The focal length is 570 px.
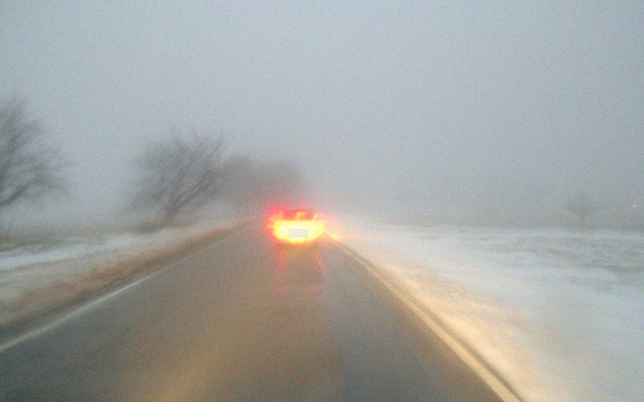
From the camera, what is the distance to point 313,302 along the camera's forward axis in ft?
29.3

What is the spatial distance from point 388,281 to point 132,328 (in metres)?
5.67

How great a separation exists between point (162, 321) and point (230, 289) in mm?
2884

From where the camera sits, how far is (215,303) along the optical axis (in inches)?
348

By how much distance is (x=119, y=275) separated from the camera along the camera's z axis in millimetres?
12925

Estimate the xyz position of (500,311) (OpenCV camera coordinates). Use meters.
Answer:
(2.71, 1.61, 8.61)

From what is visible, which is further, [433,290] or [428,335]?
[433,290]

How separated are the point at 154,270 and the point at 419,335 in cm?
894

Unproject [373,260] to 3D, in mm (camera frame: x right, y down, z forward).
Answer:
(1428, 1577, 15736)

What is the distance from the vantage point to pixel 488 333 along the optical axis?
6750mm

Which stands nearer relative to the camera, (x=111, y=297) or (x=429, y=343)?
(x=429, y=343)

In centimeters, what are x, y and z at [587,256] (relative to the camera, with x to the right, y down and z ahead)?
(959, 192, 2046)

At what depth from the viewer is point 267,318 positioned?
25.2ft

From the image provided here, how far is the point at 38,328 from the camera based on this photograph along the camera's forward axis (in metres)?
7.20

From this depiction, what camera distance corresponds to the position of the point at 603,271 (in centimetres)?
1548

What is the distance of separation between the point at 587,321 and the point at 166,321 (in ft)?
19.6

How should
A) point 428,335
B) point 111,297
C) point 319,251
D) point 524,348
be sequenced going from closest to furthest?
1. point 524,348
2. point 428,335
3. point 111,297
4. point 319,251

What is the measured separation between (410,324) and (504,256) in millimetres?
12942

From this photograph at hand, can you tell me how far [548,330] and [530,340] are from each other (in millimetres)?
1022

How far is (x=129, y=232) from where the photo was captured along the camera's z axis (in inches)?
1267

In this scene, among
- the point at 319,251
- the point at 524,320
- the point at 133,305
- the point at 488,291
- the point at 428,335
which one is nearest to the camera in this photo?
the point at 428,335

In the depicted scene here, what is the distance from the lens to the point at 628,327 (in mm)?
7957

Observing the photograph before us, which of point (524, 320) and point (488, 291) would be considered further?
point (488, 291)
